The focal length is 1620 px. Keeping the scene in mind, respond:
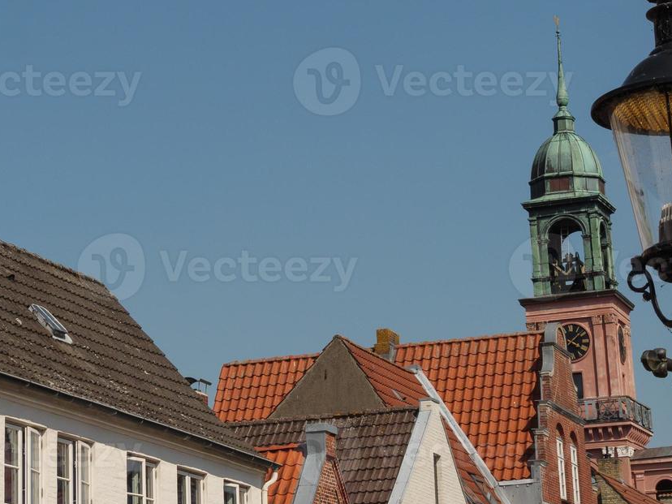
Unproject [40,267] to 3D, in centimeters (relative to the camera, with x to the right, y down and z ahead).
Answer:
(-478, 25, 2618)

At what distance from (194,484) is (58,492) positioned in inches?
173

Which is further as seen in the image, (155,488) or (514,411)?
(514,411)

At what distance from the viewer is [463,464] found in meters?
38.8

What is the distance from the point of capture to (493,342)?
145 feet

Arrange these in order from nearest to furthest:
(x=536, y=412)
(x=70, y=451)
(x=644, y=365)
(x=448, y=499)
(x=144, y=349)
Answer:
(x=644, y=365) → (x=70, y=451) → (x=144, y=349) → (x=448, y=499) → (x=536, y=412)

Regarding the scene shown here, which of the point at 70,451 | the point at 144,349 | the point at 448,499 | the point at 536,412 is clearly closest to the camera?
the point at 70,451

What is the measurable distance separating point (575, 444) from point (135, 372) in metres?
20.3

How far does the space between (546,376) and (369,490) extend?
1158 centimetres

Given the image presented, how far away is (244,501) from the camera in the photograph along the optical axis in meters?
26.9

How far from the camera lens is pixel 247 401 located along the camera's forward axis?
133 ft

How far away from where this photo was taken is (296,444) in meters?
29.9

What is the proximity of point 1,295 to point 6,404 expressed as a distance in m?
3.43

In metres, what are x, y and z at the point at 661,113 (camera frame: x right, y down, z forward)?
(1.76, -0.75, 8.80)

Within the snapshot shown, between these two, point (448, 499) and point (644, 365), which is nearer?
point (644, 365)

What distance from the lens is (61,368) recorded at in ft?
74.3

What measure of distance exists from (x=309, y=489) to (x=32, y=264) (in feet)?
20.7

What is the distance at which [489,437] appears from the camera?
41.4 metres

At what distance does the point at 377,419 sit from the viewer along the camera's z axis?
32718mm

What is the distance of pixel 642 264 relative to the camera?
351 inches

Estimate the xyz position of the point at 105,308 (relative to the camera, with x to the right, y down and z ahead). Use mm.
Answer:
(-3937, 958, 27628)

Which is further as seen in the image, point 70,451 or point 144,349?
point 144,349

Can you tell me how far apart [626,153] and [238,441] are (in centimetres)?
1841
